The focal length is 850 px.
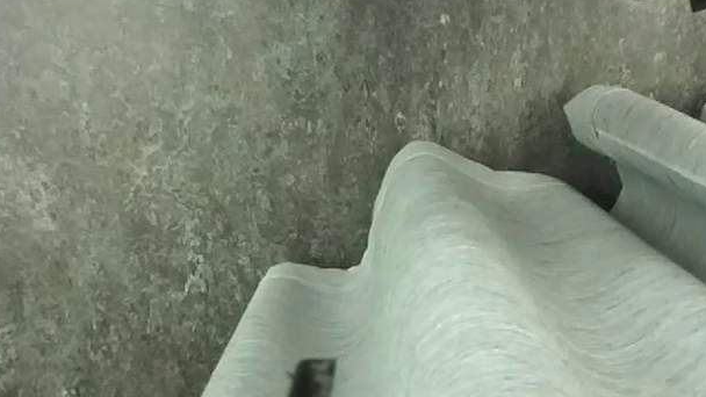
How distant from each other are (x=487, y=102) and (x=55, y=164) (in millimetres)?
647

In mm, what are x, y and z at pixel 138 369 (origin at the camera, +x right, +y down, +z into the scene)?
(-339, 273, 1353)

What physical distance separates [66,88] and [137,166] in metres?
0.147

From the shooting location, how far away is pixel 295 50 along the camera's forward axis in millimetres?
1255

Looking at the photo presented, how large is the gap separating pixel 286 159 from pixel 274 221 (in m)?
0.095

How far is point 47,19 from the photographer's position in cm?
127.2

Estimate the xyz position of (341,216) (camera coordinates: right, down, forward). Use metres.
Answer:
(-0.016, 0.029, 1.290)

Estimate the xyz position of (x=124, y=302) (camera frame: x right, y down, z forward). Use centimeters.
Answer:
(-35.3, 16.3, 133.6)

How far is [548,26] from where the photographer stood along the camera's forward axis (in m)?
1.224

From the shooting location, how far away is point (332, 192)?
1.285m

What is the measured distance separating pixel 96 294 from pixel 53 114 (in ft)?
0.910

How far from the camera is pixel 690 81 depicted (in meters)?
1.223

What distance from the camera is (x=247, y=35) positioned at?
1256mm

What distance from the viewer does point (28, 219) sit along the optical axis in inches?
52.16

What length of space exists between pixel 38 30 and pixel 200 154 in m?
0.283

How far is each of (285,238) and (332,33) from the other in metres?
0.311

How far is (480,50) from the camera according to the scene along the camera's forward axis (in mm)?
1235

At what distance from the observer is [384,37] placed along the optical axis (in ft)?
4.073
